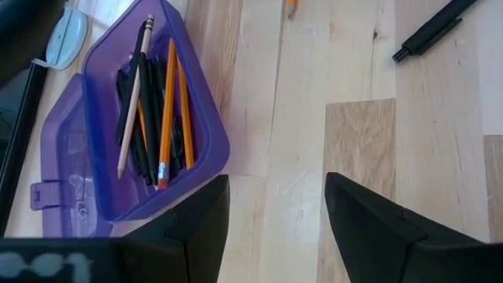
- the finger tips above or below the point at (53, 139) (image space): Below.
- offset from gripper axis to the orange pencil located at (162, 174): 0.08 meters left, 0.04 meters down.
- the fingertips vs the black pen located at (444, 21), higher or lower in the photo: Lower.
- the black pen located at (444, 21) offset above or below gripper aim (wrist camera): 0.07 meters up.
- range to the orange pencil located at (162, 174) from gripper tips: 0.13 meters.
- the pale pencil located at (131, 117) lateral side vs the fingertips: Left.
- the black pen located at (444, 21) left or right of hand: Right.
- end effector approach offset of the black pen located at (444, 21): 0.09 meters.
